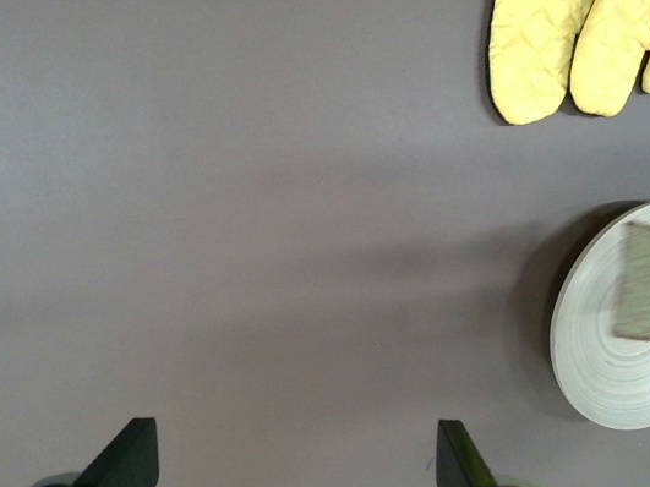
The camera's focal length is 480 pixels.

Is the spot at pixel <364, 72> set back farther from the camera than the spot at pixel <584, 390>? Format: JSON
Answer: {"value": false}
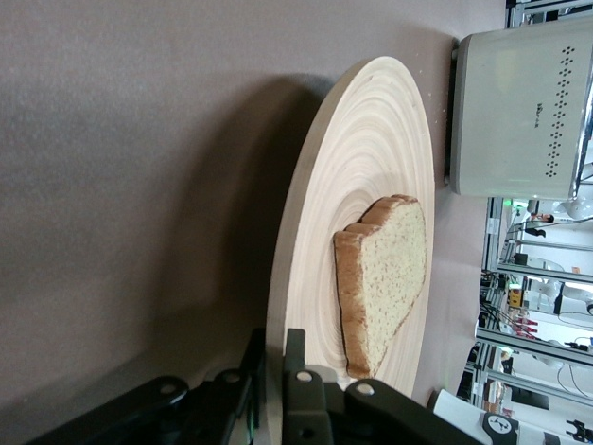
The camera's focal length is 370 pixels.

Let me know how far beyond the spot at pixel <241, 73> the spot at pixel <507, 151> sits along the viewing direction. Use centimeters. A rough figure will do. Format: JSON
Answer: {"value_cm": 35}
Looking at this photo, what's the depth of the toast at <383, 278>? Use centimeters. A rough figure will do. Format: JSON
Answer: {"value_cm": 27}
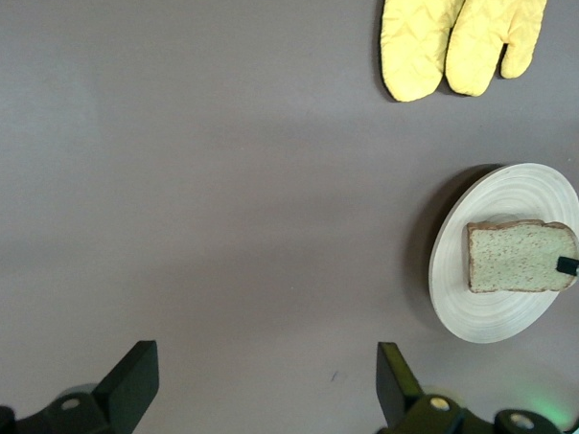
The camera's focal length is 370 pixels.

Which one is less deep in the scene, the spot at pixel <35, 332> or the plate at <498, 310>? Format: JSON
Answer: {"value": "spot at pixel <35, 332>"}
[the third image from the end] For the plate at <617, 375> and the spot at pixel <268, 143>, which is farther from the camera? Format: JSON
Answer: {"value": "plate at <617, 375>"}
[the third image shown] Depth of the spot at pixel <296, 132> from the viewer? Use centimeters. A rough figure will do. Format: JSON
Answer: {"value_cm": 47}
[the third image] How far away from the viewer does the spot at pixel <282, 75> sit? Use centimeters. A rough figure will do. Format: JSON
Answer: {"value_cm": 45}
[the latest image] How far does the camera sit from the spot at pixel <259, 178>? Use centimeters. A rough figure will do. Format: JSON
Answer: {"value_cm": 47}
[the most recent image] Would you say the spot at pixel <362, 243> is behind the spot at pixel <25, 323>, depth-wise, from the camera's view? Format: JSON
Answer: {"value": true}
